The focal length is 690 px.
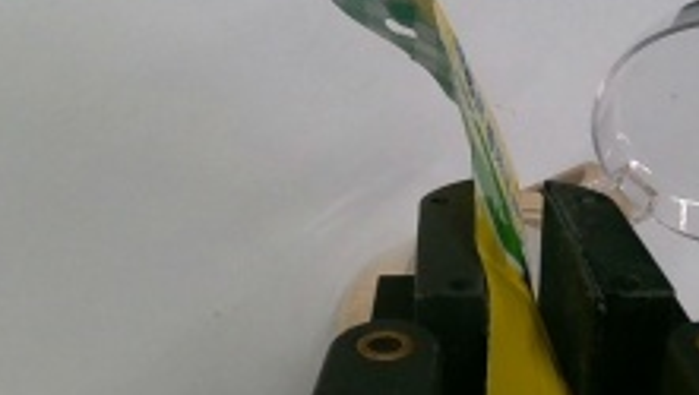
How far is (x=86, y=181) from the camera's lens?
0.269 meters

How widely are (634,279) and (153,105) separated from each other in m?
0.237

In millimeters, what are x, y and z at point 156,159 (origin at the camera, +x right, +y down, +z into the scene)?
(-73, -14, 278)

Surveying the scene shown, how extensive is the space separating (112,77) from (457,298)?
232mm

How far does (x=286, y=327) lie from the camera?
27.5 cm

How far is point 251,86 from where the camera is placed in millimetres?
296

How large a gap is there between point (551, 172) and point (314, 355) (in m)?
0.146

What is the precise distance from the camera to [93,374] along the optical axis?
0.252m

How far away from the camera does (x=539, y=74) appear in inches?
13.38

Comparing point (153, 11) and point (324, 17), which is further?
point (324, 17)

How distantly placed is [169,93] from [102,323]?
0.304 ft

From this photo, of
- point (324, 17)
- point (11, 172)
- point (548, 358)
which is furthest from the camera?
point (324, 17)

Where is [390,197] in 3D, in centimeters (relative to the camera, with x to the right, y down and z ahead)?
(1.9, 0.0, 30.1)

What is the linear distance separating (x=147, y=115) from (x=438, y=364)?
23.2 cm

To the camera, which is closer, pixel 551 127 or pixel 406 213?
pixel 406 213

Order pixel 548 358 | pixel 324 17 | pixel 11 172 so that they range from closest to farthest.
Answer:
1. pixel 548 358
2. pixel 11 172
3. pixel 324 17

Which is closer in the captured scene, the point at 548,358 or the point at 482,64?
the point at 548,358

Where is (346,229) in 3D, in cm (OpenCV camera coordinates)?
(0.0, 1.3, 29.1)

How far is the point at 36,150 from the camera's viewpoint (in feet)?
0.876

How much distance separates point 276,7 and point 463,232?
233mm

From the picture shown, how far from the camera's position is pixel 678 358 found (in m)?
0.068

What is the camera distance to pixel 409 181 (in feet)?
1.002

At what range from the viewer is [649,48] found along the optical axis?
6.88 inches
